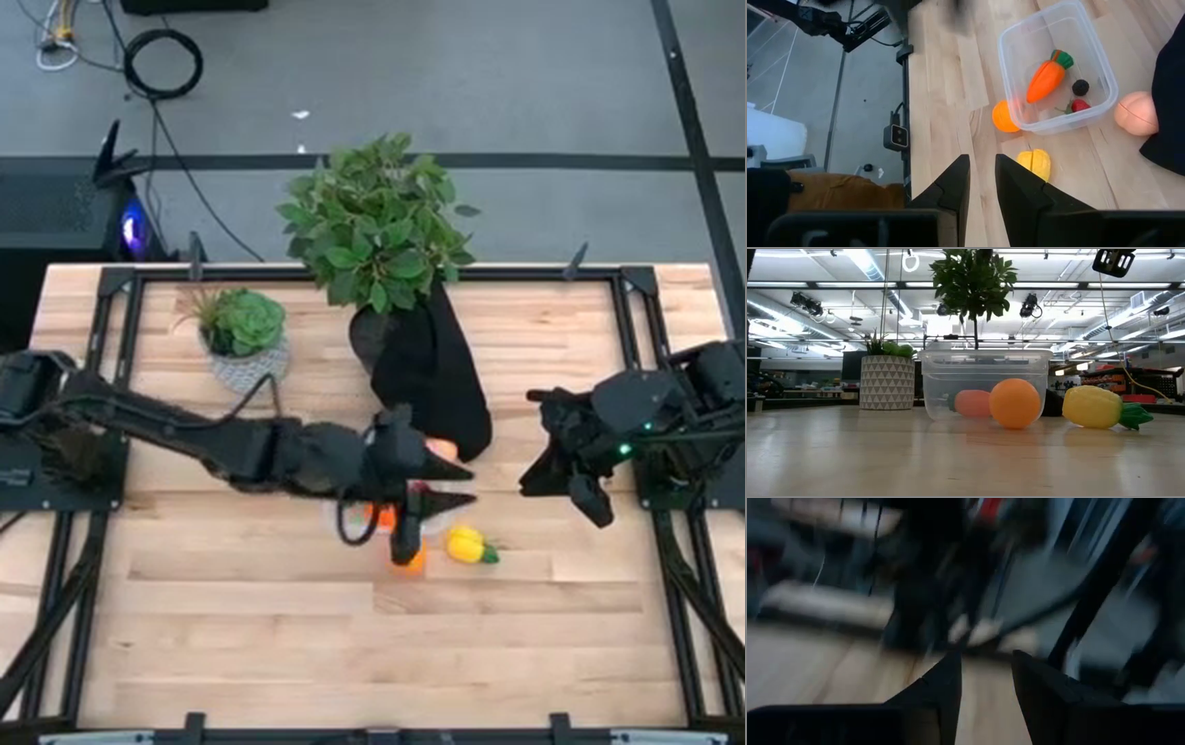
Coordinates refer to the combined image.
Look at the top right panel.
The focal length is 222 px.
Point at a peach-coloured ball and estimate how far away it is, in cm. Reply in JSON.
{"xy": [1136, 113], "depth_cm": 25.4}
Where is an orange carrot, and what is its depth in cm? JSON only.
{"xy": [1046, 79], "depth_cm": 33.4}
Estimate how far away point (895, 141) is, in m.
0.45
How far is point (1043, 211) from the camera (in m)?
0.06
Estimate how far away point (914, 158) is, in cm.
46.7
